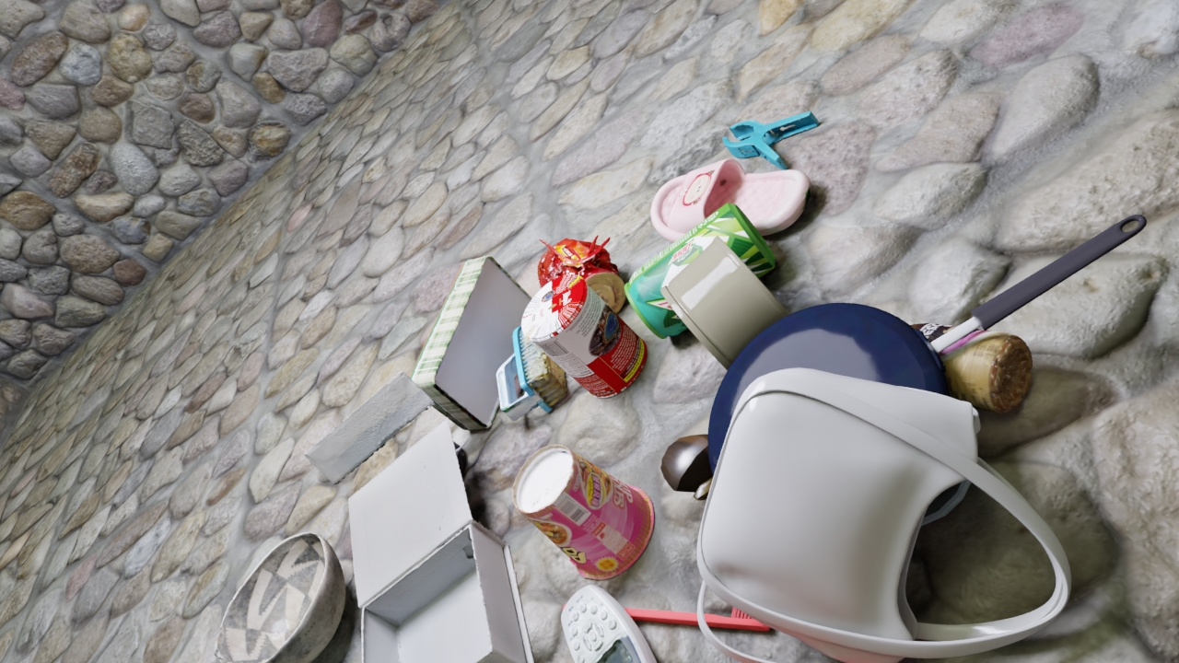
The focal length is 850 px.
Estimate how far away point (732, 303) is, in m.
0.751
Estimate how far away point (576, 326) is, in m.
0.879
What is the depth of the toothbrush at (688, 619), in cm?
71.2
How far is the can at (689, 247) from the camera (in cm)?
89.0
